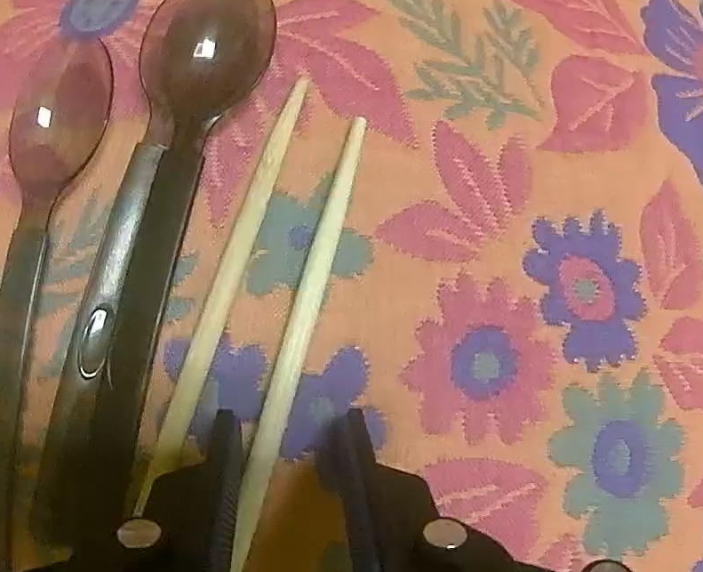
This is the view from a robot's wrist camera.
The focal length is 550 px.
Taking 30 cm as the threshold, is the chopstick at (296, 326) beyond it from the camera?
No
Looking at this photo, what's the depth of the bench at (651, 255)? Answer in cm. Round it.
15
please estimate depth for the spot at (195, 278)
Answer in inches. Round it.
5
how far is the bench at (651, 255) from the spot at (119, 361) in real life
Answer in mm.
157
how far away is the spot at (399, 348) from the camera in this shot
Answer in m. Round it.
0.14
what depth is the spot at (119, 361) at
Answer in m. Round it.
0.13
